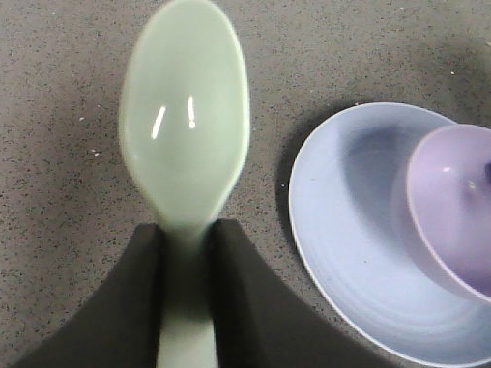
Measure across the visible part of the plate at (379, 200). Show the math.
Physical size ≈ 21.2 cm
Endpoints: (355, 106), (422, 363)
Apparent size = √((422 - 355)² + (363 - 106)²) = 266 px
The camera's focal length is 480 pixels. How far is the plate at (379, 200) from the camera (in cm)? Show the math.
Distance = focal length · physical size / apparent size = 480 · 21.2 / 266 = 38.3 cm
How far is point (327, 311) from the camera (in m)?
0.378
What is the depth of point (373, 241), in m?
0.406
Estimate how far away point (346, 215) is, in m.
0.415
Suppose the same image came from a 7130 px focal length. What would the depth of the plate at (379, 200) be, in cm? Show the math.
Distance = focal length · physical size / apparent size = 7130 · 21.2 / 266 = 568.3 cm
